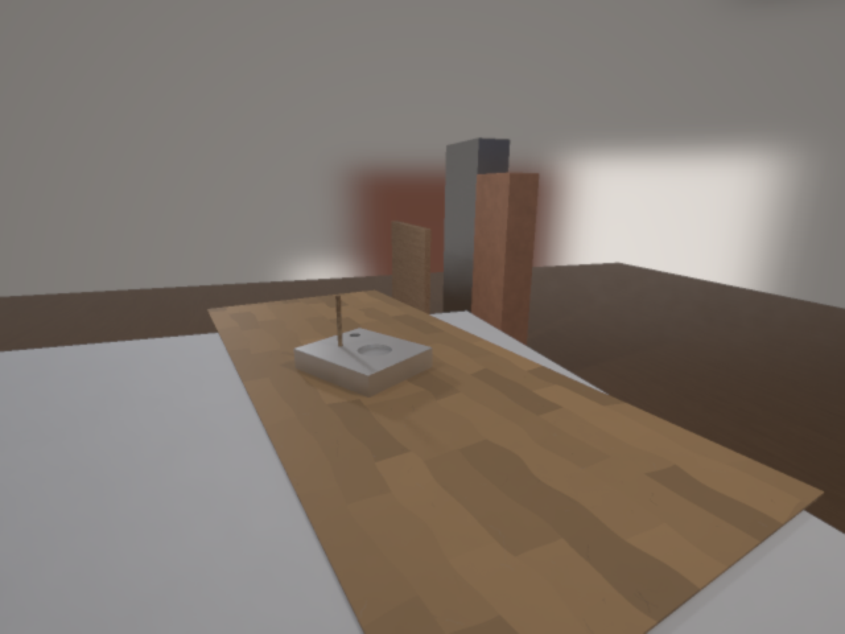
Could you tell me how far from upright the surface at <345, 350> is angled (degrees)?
88

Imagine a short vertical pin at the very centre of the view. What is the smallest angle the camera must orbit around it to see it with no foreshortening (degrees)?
16

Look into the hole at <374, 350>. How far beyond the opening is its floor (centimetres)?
0.3

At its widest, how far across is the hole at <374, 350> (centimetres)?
3.2

